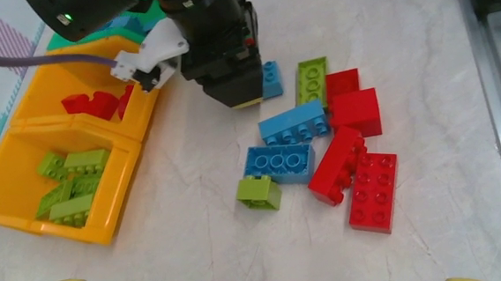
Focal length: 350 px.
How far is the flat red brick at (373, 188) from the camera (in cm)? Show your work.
True size ~ 6.5 cm
Endpoints: (369, 230), (377, 153)
Size in pixels = sqrt((377 - 369)**2 + (230 - 153)**2) = 77 px
Distance = focal length * true size / size in pixels = 350 * 6.5 / 77 = 29.5 cm
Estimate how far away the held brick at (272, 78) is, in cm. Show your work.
True size ~ 3.9 cm
Endpoints: (272, 61), (273, 97)
Size in pixels = sqrt((273 - 272)**2 + (97 - 61)**2) = 36 px
Distance = focal length * true size / size in pixels = 350 * 3.9 / 36 = 37.9 cm
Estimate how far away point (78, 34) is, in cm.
25.2
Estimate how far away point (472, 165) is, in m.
0.28
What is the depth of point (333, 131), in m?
0.32
